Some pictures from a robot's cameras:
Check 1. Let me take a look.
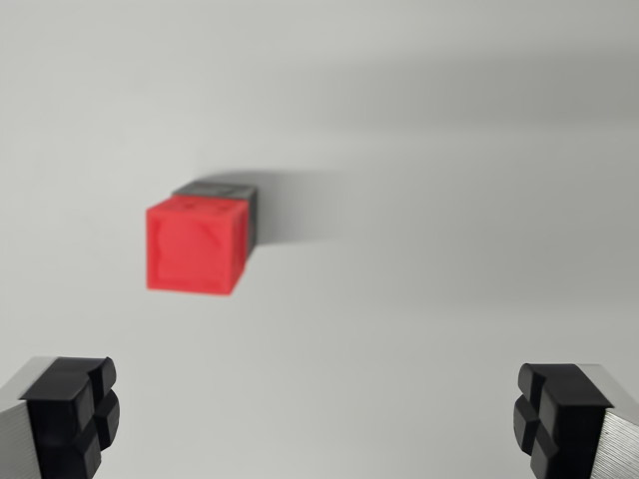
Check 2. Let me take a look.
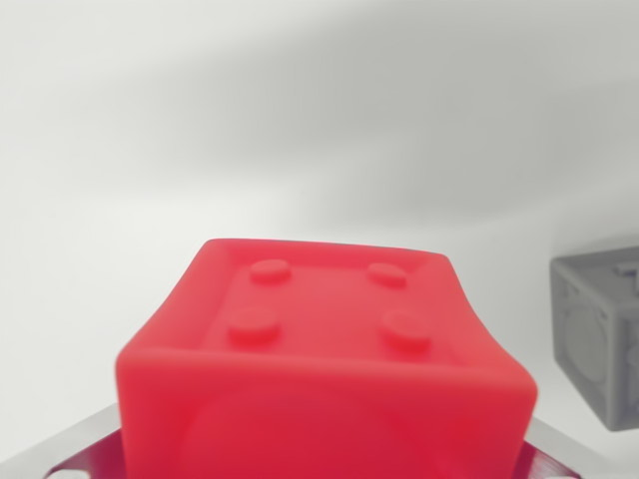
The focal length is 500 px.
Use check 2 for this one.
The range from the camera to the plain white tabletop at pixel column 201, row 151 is 221 millimetres.
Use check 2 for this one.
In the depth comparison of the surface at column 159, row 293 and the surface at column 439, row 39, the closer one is the surface at column 439, row 39.
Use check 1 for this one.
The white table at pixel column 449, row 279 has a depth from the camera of 432 millimetres.
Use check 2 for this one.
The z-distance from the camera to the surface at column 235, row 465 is 70 millimetres.
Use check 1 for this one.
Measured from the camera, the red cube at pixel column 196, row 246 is 324 millimetres away.
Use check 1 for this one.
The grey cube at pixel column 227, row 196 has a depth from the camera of 376 millimetres.
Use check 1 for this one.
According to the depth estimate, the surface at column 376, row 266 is 432 millimetres from the camera.
